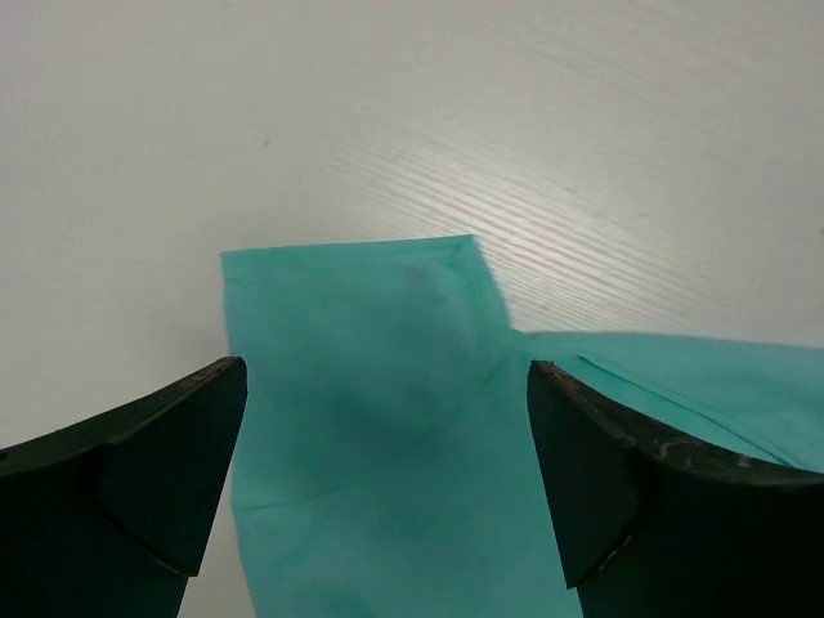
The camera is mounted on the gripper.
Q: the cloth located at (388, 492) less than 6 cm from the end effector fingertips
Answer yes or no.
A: no
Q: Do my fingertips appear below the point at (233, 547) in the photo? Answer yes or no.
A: no
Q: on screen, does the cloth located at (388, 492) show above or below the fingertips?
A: below
